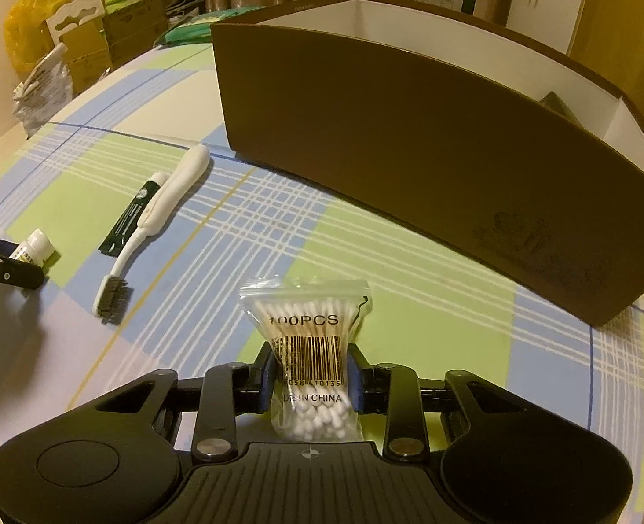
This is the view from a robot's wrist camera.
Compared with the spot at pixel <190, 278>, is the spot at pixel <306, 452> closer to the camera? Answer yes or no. yes
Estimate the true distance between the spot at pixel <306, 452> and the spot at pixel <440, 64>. ~6.5 inches
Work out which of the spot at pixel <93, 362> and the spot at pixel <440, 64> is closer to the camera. the spot at pixel <440, 64>
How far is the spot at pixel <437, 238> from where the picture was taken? ~8.8 inches
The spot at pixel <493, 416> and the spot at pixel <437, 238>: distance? ~6.9 inches
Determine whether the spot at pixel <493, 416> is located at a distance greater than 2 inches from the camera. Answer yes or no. yes
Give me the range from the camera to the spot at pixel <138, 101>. ~14.0 inches
